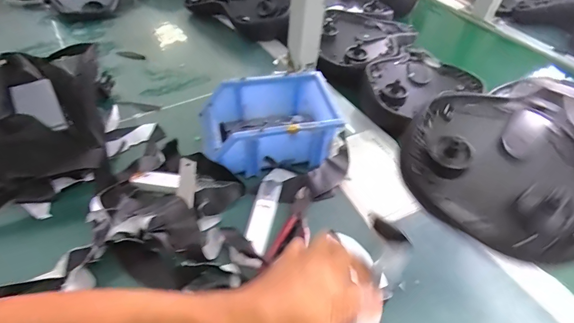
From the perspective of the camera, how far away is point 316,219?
1.422ft

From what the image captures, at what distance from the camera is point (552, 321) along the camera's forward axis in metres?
0.36

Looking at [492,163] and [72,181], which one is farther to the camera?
[72,181]

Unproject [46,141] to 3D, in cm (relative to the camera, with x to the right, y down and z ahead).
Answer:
(-30.0, -2.5, 43.2)

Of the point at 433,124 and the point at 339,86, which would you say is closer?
the point at 433,124

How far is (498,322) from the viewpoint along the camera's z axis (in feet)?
1.16

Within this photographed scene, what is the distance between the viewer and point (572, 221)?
0.29 metres

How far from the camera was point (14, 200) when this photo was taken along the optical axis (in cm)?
40.0

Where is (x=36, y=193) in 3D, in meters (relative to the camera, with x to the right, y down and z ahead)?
(-0.294, 0.038, 0.406)

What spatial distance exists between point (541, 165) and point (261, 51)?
0.52 metres

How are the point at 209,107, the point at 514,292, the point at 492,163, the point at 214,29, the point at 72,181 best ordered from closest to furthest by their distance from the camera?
the point at 492,163, the point at 514,292, the point at 72,181, the point at 209,107, the point at 214,29

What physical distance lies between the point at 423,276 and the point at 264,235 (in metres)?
0.18

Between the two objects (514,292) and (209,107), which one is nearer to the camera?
(514,292)

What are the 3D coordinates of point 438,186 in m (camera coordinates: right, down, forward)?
(0.145, 0.024, 0.330)

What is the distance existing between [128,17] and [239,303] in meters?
0.81

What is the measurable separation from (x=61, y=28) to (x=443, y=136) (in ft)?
2.55

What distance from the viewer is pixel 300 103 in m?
0.53

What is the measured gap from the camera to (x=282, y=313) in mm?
254

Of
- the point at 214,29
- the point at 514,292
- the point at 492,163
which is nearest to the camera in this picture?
the point at 492,163

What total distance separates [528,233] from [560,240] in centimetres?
2.3

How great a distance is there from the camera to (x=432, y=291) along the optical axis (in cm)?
36.8

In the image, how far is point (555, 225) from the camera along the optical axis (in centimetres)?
29.2

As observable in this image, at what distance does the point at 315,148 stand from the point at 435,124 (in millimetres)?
158
